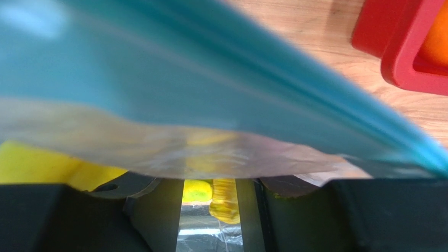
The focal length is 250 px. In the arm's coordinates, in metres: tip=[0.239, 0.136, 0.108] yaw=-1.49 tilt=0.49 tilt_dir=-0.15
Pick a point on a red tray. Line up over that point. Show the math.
Red tray: at (404, 1)
Where the gripper would land: (206, 130)
Gap right in the image ≈ 0.143 m
Gap up in the image ≈ 0.078 m
Image right, in the arm's axes = (cos(yaw), sin(yaw)) = (cos(-1.49), sin(-1.49)) = (0.081, -0.997)
Image up, in the arm's axes = (-sin(yaw), cos(yaw)) = (0.997, 0.081)
Move = gap right * image right + gap up * image up = 0.143 * (0.081, -0.997) + 0.078 * (0.997, 0.081) = (0.089, -0.136) m
New position = tip + move = (0.239, 0.136) + (0.089, -0.136) = (0.328, 0.000) m
Distance to move = sqrt(0.089^2 + (-0.136)^2) = 0.163 m
Lined up before moving (within 0.02 m)? 0.163 >= 0.02, so no
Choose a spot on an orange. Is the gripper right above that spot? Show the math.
Orange: at (438, 52)
Where the gripper would land: (206, 130)
Gap right in the image ≈ 0.184 m
Gap up in the image ≈ 0.041 m
Image right, in the arm's axes = (cos(yaw), sin(yaw)) = (cos(-1.49), sin(-1.49)) = (0.081, -0.997)
Image up, in the arm's axes = (-sin(yaw), cos(yaw)) = (0.997, 0.081)
Move = gap right * image right + gap up * image up = 0.184 * (0.081, -0.997) + 0.041 * (0.997, 0.081) = (0.056, -0.180) m
New position = tip + move = (0.239, 0.136) + (0.056, -0.180) = (0.295, -0.044) m
Distance to move = sqrt(0.056^2 + (-0.180)^2) = 0.189 m
Lined up (within 0.02 m)? 0.189 >= 0.02, so no
